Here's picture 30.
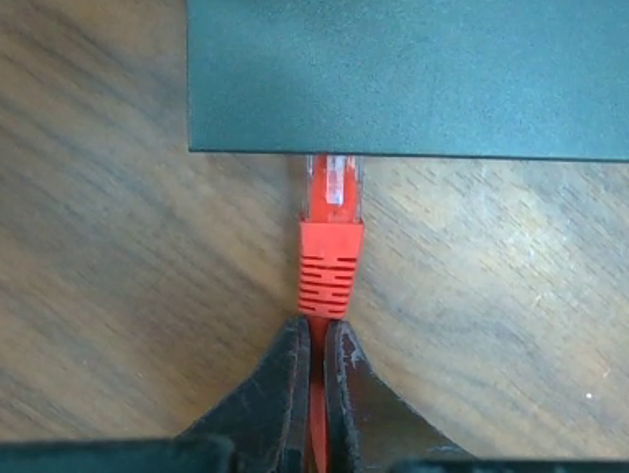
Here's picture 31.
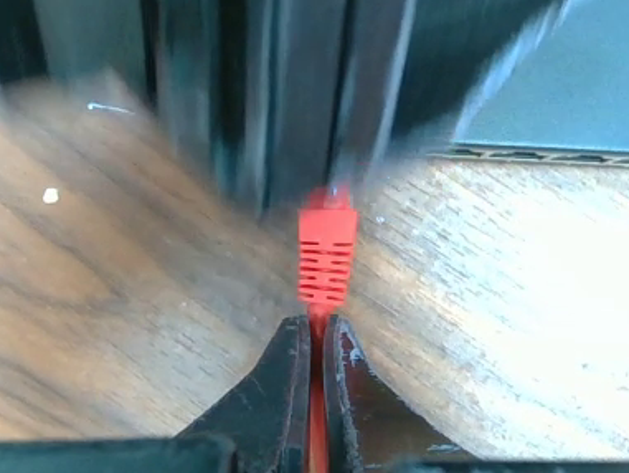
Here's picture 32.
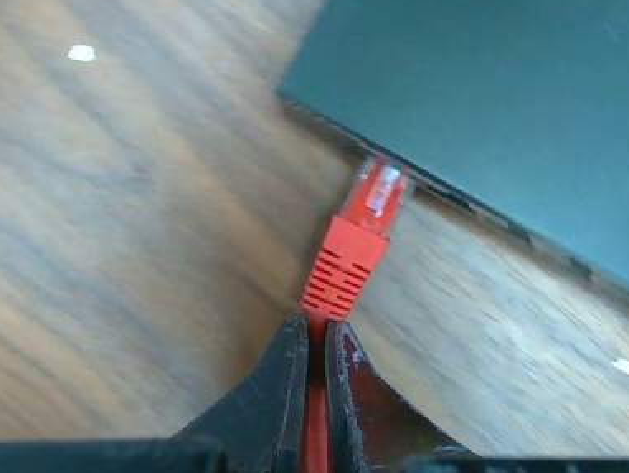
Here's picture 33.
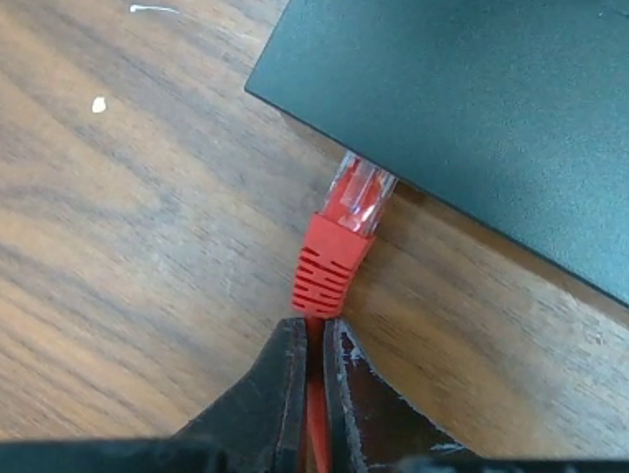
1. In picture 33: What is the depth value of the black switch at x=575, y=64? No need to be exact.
approx. 5 inches
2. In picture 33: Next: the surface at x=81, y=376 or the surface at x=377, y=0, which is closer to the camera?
the surface at x=377, y=0
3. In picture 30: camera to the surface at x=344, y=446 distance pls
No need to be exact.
approx. 3 inches
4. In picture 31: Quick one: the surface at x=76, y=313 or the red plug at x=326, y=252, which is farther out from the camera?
the surface at x=76, y=313
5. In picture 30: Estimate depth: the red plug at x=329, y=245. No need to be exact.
approx. 6 inches
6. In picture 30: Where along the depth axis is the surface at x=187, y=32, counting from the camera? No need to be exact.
approx. 5 inches
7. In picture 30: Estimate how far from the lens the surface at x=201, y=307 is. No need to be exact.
approx. 6 inches
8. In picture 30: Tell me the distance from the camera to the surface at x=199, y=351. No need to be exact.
approx. 6 inches
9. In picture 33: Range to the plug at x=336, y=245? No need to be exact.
approx. 6 inches
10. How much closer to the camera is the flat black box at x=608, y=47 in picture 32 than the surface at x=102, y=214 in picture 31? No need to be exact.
1 inch
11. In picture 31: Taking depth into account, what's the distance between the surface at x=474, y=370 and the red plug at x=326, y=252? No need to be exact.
approx. 2 inches
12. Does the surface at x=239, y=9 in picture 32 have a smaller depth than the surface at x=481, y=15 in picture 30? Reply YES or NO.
NO
